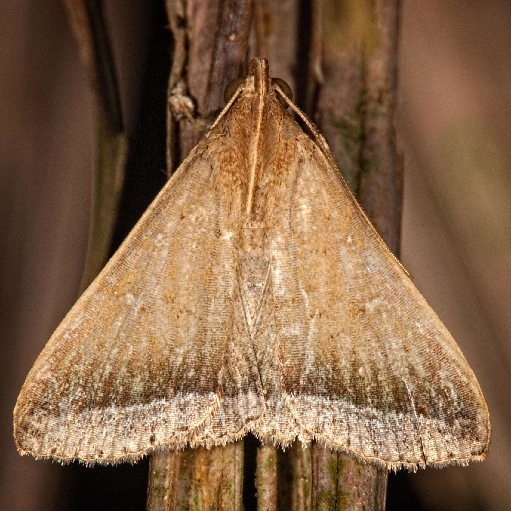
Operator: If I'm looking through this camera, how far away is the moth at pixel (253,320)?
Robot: 1.1 inches.
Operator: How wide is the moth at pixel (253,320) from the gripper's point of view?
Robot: 0.5 inches.
